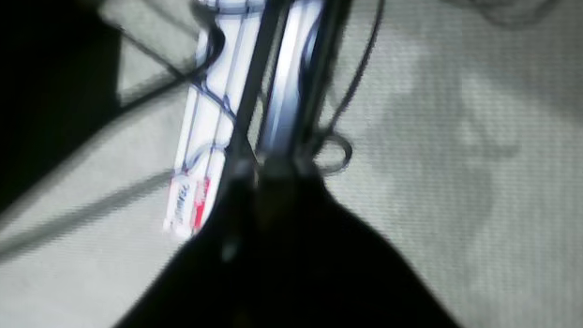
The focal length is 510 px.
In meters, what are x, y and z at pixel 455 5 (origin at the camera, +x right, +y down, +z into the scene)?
(0.090, -0.087, 0.294)

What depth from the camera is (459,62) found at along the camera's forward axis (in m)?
0.307

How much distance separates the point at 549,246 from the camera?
344 mm

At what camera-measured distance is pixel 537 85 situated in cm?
30.2

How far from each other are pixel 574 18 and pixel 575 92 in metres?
0.041

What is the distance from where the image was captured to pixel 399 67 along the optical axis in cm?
31.6

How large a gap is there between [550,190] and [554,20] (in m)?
0.105

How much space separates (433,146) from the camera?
1.096ft

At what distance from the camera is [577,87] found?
297mm

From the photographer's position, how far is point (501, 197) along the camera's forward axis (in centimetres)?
33.7

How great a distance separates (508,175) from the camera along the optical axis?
1.082 feet

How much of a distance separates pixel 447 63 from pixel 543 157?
84mm

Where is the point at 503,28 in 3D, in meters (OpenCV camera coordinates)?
(0.117, -0.074, 0.294)

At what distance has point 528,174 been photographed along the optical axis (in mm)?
327

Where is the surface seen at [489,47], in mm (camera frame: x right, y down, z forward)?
(112, -65, 299)
